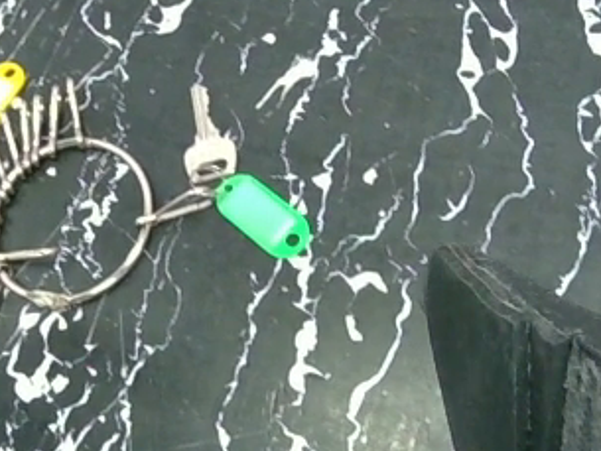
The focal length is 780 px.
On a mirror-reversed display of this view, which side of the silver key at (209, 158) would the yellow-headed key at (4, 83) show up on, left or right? Right.
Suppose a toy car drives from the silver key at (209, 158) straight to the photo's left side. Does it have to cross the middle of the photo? No.
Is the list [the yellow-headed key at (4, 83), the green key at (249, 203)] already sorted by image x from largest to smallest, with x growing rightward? No.
